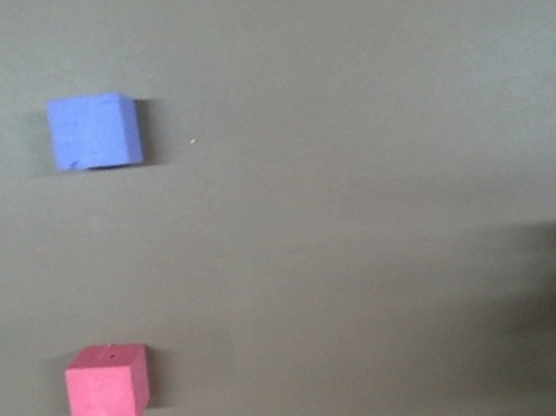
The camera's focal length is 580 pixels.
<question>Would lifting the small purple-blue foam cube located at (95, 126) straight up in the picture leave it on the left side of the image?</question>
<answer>yes</answer>
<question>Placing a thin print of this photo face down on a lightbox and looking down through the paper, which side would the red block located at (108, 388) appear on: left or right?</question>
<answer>right</answer>
